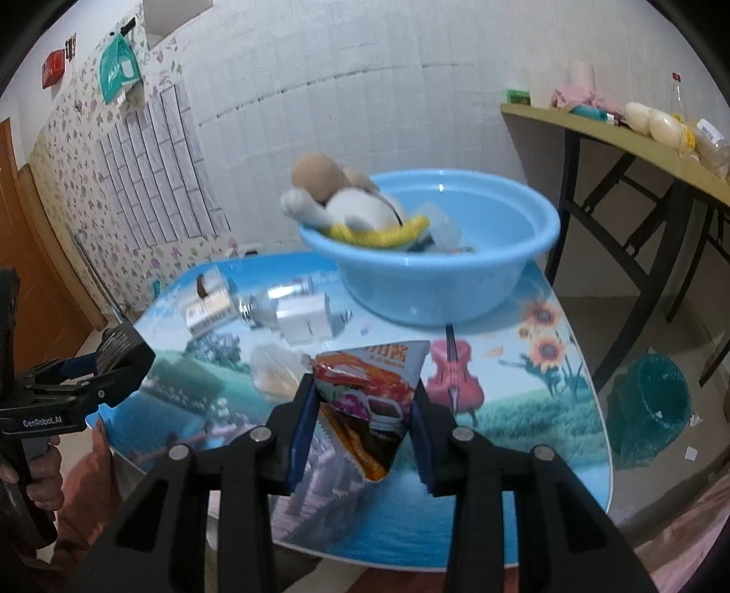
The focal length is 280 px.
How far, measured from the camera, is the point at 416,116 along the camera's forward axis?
584mm

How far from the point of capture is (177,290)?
402 millimetres

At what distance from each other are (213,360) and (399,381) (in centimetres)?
23.1

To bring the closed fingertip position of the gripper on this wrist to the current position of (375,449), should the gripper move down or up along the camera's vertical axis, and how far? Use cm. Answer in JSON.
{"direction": "down", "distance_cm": 1.8}

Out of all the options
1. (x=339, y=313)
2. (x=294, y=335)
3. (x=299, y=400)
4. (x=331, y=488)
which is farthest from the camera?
(x=339, y=313)

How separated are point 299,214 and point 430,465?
18.9 cm

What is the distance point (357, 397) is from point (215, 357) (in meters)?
0.22

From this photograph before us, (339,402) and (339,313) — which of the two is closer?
(339,402)

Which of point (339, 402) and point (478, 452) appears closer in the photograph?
point (478, 452)

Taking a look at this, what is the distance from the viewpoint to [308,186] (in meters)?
0.22

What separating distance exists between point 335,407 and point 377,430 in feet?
0.06

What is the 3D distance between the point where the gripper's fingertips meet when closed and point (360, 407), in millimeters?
30

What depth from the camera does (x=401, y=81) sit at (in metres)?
0.53

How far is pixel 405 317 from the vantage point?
24.1cm

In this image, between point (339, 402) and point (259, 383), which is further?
point (259, 383)

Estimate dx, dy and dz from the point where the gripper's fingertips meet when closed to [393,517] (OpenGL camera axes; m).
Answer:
(0.018, -0.088, -0.001)

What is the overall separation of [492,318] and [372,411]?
19.2 centimetres

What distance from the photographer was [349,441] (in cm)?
10.3

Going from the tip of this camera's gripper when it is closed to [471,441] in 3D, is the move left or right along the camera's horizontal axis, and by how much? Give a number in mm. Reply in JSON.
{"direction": "right", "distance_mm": 32}

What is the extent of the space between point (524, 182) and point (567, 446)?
748 millimetres

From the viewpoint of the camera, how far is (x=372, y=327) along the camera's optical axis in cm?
26.3

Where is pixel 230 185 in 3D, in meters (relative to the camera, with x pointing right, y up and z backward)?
(-0.425, 0.393, -0.769)

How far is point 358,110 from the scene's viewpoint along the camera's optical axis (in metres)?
0.59

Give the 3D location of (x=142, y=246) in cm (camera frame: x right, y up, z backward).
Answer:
(-101.6, 28.2, -97.9)

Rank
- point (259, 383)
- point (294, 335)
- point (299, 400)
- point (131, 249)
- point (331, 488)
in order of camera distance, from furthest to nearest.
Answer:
1. point (131, 249)
2. point (294, 335)
3. point (259, 383)
4. point (331, 488)
5. point (299, 400)

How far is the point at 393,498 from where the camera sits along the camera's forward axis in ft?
0.46

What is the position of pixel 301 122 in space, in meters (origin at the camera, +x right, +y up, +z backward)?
(-0.165, 0.501, -0.626)
